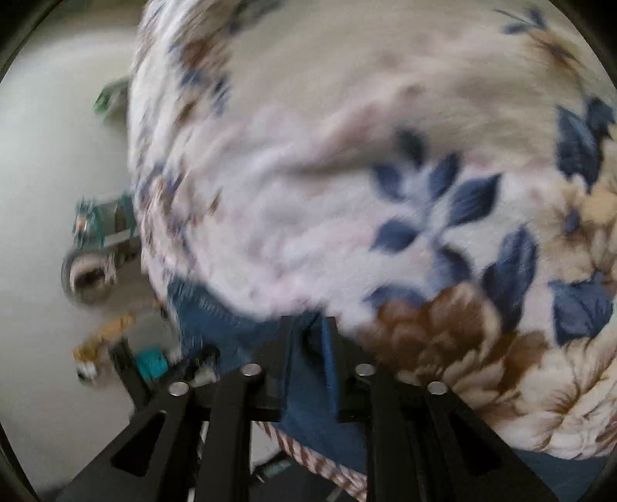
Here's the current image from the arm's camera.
Tell me how far into the scene the spot at pixel x=280, y=393 sits, measured from the camera. Tell me briefly.
Answer: Depth: 6.9 cm.
In this image, is the spot at pixel x=387, y=394 over 14 cm away from the camera? Return a boolean.
Answer: False
Distance of the spot at pixel x=337, y=341 relative to the spot at pixel x=350, y=354? Tell me briefly.
Answer: Around 0.9 cm, point to point.
Give me the range from the camera to the spot at pixel x=350, y=354. Tell me briefly.
Answer: About 8.4 cm from the camera.
How much distance separates the camera from the spot at pixel x=269, y=365? Answer in a sentence.
Answer: The spot at pixel x=269, y=365 sits about 8.1 cm away.
How far is the spot at pixel x=337, y=341 from where the picture was taken? Tell me briefly.
Answer: Estimated at 9.2 cm.
distance from camera to the spot at pixel x=362, y=374? Answer in a sentence.
Answer: Its depth is about 7.2 cm.
Based on this photo, what's the distance between the spot at pixel x=387, y=402 and the spot at pixel x=280, y=393? Answer in a sentence.
Answer: It comes to 3.4 cm.
